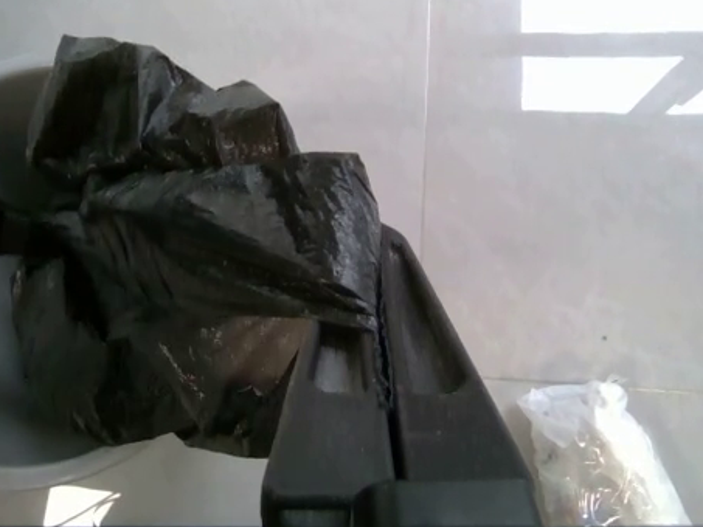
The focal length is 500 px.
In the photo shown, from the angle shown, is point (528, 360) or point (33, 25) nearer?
point (528, 360)

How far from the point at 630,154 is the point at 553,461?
308 millimetres

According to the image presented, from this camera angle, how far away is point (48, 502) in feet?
1.594

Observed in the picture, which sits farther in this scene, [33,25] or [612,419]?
[33,25]

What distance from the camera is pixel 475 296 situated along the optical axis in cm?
49.9

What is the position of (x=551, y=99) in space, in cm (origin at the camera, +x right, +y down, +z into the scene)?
(20.7, -17.0, 52.6)

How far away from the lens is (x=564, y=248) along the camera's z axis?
0.500 m

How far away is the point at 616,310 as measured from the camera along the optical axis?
0.486m

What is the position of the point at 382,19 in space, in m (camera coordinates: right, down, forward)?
(0.034, -0.271, 0.556)

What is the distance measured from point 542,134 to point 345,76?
216 millimetres

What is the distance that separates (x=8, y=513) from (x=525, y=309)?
0.557 m

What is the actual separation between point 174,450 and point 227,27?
46.4 centimetres

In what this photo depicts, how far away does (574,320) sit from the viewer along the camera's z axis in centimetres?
48.8

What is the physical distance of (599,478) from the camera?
1.333 ft

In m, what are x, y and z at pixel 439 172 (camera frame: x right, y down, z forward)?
(0.091, -0.094, 0.522)

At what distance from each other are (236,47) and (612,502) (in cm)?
57.2

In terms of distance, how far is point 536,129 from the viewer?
0.522 meters

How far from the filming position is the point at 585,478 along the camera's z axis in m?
0.411

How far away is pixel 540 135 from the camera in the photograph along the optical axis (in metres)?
0.521

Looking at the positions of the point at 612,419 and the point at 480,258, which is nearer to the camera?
the point at 612,419

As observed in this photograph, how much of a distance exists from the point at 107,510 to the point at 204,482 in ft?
0.334
